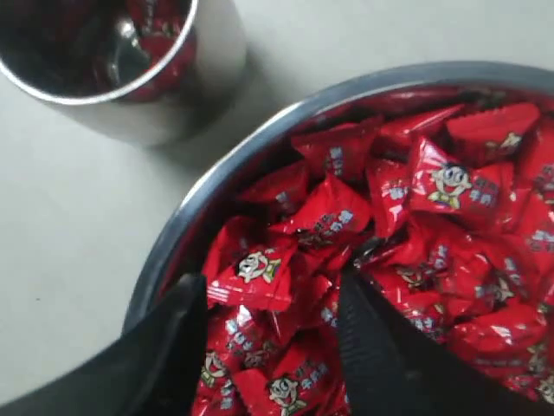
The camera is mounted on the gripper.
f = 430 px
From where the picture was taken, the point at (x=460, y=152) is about 154 millimetres away.
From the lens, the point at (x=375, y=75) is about 148 millimetres away.
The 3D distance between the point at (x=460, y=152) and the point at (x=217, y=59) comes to 91 millimetres.
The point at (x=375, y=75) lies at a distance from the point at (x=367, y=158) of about 30 millimetres.
